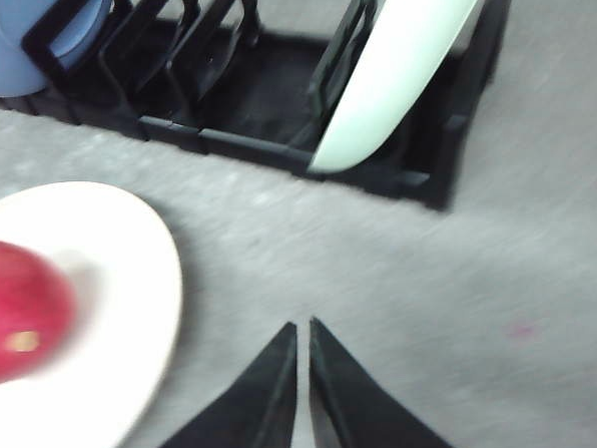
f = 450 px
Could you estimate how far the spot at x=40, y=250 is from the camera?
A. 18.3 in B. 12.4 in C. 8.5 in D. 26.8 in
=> B. 12.4 in
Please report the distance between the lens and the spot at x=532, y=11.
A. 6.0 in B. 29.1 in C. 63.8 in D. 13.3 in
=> D. 13.3 in
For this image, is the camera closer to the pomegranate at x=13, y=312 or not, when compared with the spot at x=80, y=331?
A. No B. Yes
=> B. Yes
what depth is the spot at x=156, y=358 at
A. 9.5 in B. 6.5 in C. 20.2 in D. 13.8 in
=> A. 9.5 in
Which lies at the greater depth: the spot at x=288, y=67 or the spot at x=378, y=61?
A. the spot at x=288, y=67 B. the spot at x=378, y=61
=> A. the spot at x=288, y=67
